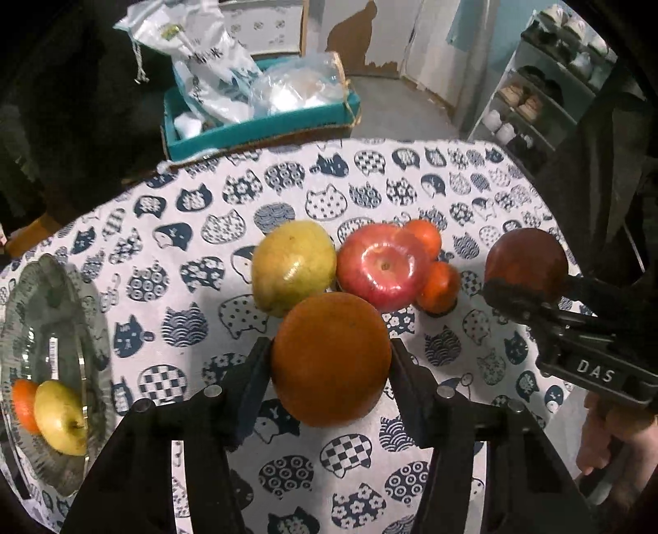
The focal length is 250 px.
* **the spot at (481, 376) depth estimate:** 19 centimetres
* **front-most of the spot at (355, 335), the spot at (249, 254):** the spot at (355, 335)
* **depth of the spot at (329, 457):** 16 centimetres
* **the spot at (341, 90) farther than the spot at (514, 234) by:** 22 centimetres
